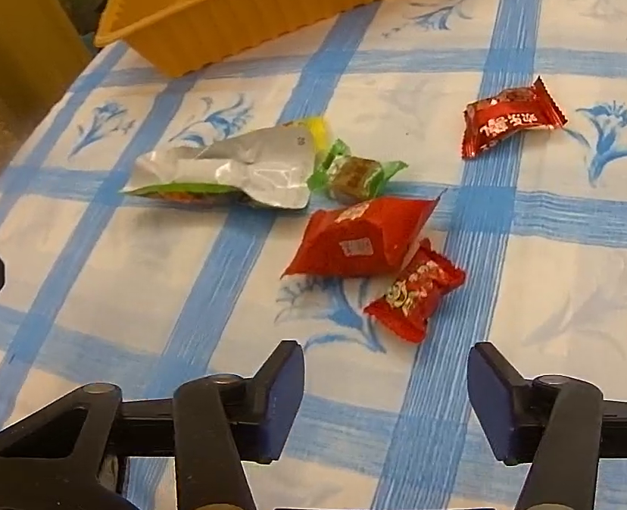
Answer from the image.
As far as I can tell, the big red pack at (360, 237) is 23.5 centimetres from the camera.
The depth of the spot at (163, 152) is 32.2 centimetres.
Looking through the camera, the spot at (349, 301) is about 24.8 centimetres away.
As far as I can tell, the spot at (606, 171) is 23.9 centimetres from the camera.
The depth of the spot at (396, 434) is 20.7 centimetres.
Measured from the camera, the spot at (62, 117) sits behind the spot at (198, 304) by 17.0 centimetres.
The camera depth at the spot at (616, 489) is 16.4 centimetres.
